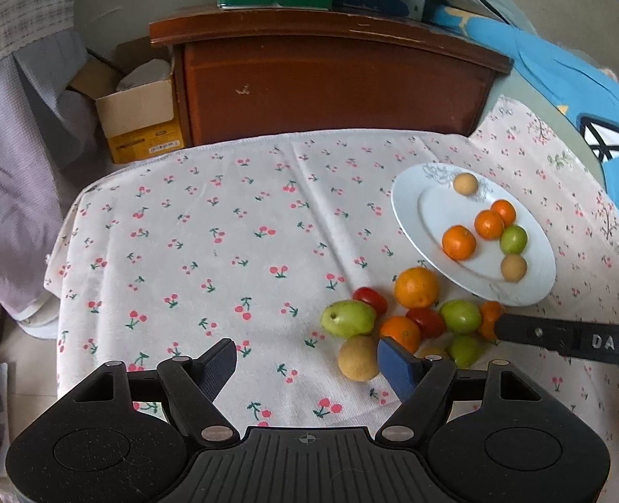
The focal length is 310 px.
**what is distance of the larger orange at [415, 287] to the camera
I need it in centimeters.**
21.2 cm.

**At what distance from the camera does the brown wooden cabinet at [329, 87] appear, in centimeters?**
33.9 cm.

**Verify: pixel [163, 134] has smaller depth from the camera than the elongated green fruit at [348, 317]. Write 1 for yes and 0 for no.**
0

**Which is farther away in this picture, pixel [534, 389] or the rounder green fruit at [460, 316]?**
The rounder green fruit at [460, 316].

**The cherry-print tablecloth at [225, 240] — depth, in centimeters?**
25.8 cm.

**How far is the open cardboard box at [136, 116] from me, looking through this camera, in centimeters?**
38.7 cm.

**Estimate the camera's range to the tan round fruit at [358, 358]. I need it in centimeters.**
17.9 cm.

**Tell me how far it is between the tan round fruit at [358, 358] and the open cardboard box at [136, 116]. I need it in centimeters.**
45.3 cm.

